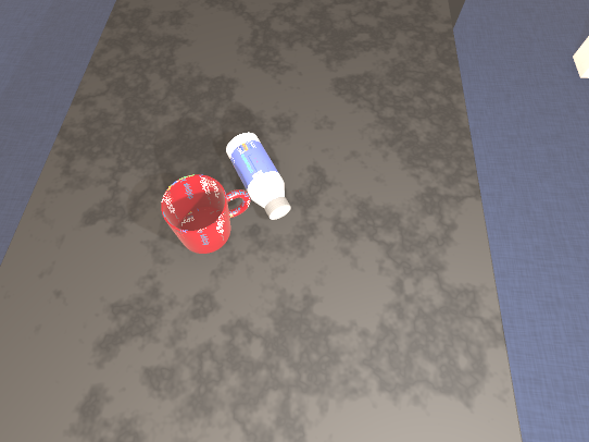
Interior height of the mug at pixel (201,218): 7 centimeters
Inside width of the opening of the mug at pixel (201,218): 7 centimeters
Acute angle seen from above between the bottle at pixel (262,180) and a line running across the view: 62°
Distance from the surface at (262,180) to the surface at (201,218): 10 centimeters
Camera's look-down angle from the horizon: 64°
